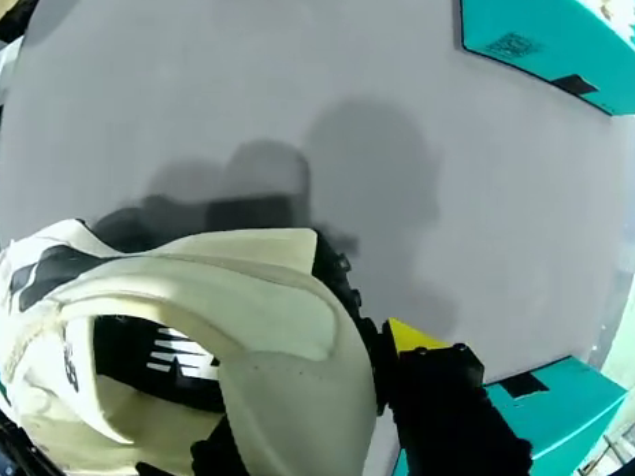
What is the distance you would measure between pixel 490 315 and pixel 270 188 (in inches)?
10.57

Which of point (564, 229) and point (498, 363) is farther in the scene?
point (498, 363)

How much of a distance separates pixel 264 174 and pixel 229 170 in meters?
0.032

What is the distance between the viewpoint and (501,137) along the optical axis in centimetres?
23.6

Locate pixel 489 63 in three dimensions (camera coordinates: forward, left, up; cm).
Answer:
(21.9, -17.1, 17.9)

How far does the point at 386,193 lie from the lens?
244 mm

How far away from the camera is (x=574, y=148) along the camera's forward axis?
23.9 centimetres

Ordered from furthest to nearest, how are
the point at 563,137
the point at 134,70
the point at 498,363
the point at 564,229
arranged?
the point at 498,363 > the point at 564,229 > the point at 563,137 > the point at 134,70

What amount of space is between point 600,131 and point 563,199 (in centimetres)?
13.8

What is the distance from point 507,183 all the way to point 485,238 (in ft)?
0.204

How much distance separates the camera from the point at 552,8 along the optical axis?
4.06 inches

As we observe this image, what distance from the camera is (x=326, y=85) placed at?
0.731 feet

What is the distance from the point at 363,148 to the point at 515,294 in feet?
0.785

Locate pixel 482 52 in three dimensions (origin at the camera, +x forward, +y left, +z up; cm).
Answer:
(21.0, -15.8, 18.4)

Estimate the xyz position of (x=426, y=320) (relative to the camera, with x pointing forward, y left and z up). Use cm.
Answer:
(27.2, -10.8, -8.6)

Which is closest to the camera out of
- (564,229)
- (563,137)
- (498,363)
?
(563,137)

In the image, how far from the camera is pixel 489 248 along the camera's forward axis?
10.21 inches

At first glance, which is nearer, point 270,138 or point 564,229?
point 270,138

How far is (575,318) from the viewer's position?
0.291 meters

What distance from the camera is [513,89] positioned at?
22.5 centimetres

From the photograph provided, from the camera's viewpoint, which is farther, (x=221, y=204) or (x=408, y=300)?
(x=408, y=300)

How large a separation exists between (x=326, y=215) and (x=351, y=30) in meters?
0.171

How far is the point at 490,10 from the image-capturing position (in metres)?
0.160
